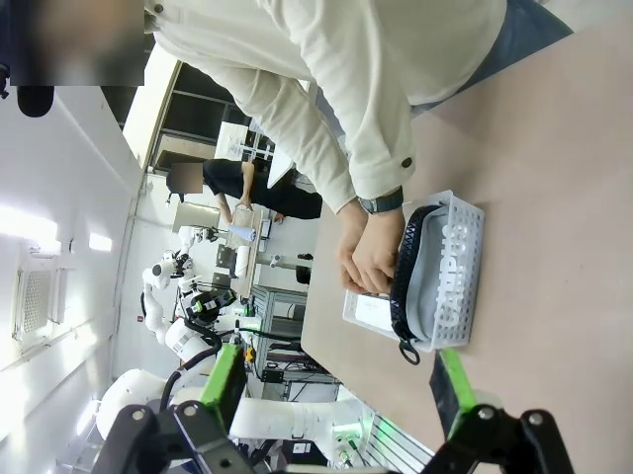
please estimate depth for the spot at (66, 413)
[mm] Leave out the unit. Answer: 3684
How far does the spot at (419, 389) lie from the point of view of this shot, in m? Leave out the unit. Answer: 0.639
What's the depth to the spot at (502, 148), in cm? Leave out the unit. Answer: 47.3
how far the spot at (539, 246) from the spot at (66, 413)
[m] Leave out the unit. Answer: 5.315
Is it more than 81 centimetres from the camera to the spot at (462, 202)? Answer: No
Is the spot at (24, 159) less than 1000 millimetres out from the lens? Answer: No
